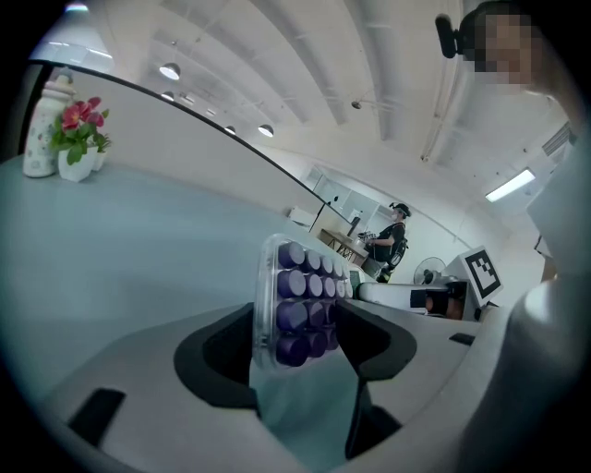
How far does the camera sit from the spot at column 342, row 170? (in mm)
roughly 3593 millimetres

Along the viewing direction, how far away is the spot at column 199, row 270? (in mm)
roughly 171 millimetres

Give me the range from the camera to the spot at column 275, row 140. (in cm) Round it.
roughly 492 centimetres

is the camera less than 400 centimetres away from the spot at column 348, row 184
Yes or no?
no

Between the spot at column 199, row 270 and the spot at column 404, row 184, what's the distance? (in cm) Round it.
roughly 397 centimetres

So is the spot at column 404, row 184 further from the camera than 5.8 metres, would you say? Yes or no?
no

